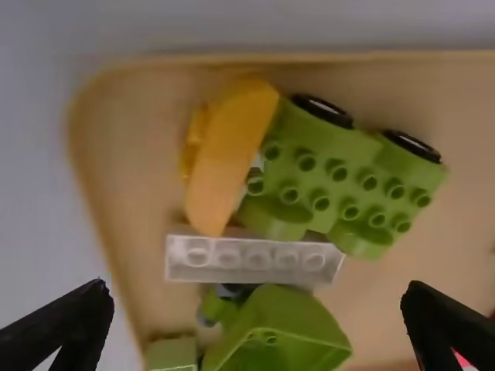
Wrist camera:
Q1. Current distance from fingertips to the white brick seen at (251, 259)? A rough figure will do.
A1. 3in.

